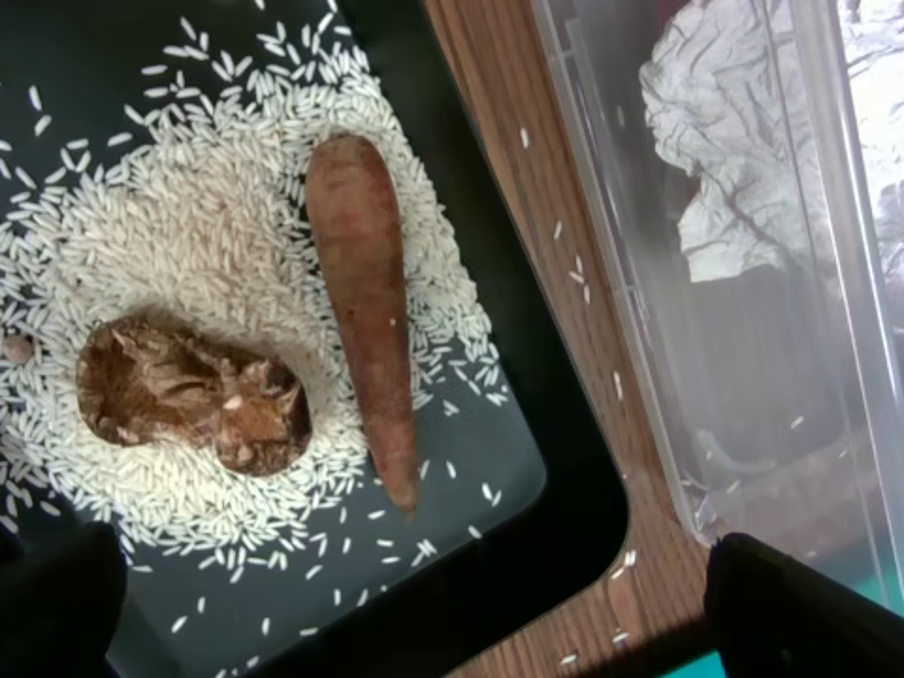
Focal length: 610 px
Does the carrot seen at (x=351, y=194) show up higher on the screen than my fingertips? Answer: Yes.
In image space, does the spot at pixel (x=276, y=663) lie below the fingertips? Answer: Yes.
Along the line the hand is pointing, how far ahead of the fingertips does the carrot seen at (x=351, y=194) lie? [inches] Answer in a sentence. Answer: That'd be 4.0 inches.
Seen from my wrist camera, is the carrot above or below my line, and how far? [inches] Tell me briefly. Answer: A correction of 1.3 inches up.
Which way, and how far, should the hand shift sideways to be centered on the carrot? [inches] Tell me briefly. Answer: About 0.7 inches to the left.
